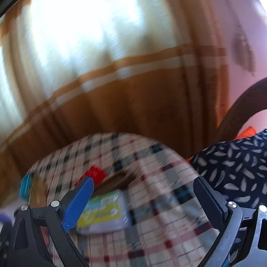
The surface at (x=110, y=229) sits 0.13 m from the camera.
Checking the surface at (x=106, y=103) against the surface at (x=209, y=139), the farther from the camera turns out to be the surface at (x=106, y=103).
From the look of it, the surface at (x=181, y=63) is 0.31 m from the camera.
Along the camera's viewing axis, the surface at (x=204, y=230) is 0.09 m out.
The straight-line distance between the surface at (x=63, y=167) and the surface at (x=181, y=63) is 0.44 m.
